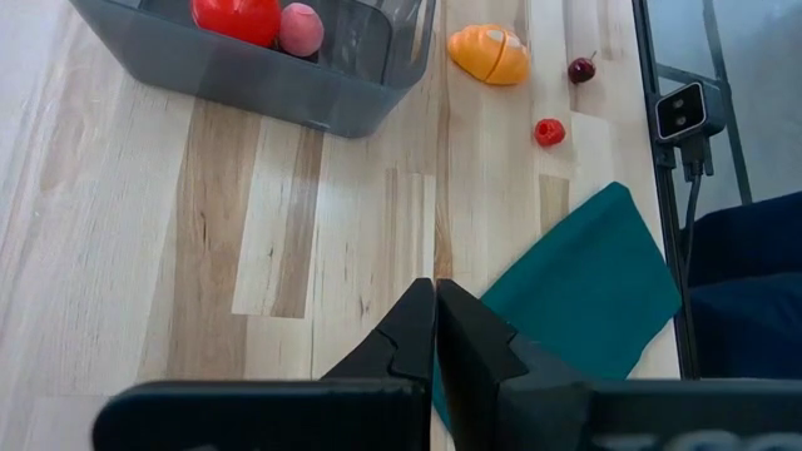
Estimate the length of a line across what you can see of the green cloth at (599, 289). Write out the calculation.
Actual size ≈ 12.3 cm
Edge pixels: (545, 235), (649, 339)
Size in pixels = √((649 - 545)² + (339 - 235)²) = 147 px
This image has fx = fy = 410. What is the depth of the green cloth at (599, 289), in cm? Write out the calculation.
Distance from the camera = focal length × actual size / size in pixels = 410 × 12.3 / 147 = 34.3 cm
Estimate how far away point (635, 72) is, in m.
0.420
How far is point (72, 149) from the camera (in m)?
0.242
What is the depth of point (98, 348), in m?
0.223
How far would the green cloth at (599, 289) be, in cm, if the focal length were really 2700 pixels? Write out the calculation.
Distance from the camera = focal length × actual size / size in pixels = 2700 × 12.3 / 147 = 225.9 cm
